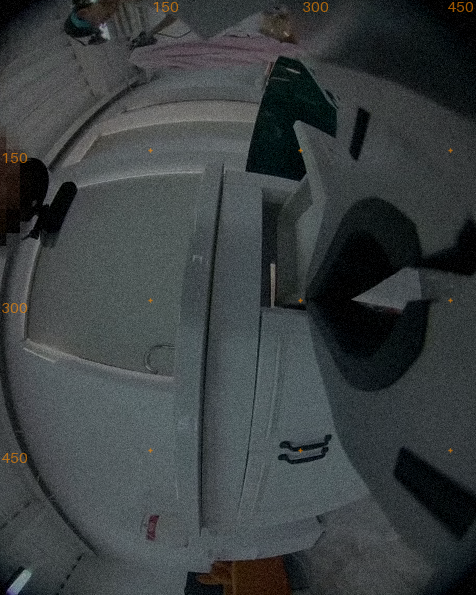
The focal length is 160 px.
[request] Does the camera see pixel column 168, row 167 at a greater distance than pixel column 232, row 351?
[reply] Yep.
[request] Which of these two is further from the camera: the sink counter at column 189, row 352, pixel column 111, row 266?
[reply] pixel column 111, row 266
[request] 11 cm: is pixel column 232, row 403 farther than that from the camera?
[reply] Yep.
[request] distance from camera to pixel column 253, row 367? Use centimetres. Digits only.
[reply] 27.0
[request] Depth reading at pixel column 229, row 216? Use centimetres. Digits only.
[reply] 31.0
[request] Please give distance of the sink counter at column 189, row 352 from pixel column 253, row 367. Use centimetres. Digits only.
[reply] 11.7
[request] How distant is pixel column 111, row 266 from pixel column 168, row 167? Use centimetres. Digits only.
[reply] 88.1
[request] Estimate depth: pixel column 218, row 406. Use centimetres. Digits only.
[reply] 25.2
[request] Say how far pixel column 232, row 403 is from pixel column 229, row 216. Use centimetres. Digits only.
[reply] 36.5
